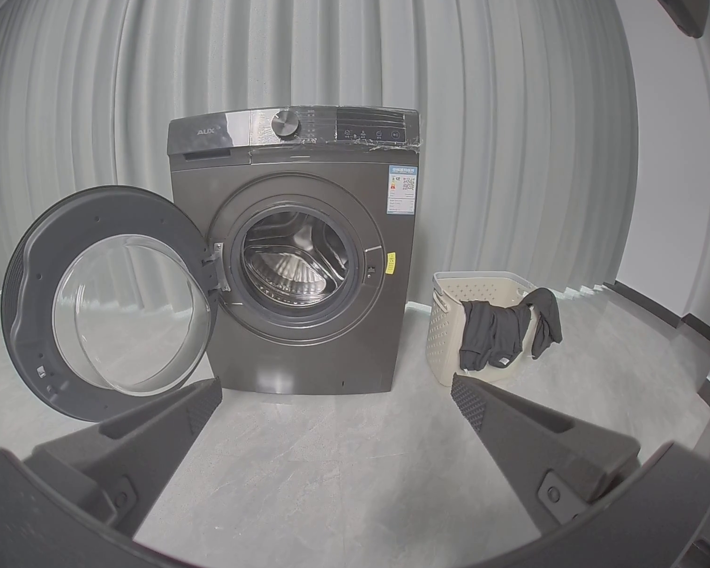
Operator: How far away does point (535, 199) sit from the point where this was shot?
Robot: Roughly 115.9 cm
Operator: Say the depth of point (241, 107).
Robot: Roughly 81.2 cm
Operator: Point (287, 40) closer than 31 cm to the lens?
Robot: No
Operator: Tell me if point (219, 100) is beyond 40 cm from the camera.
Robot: Yes
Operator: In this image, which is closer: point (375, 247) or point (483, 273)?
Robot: Point (375, 247)
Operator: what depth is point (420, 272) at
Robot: Roughly 130.0 cm
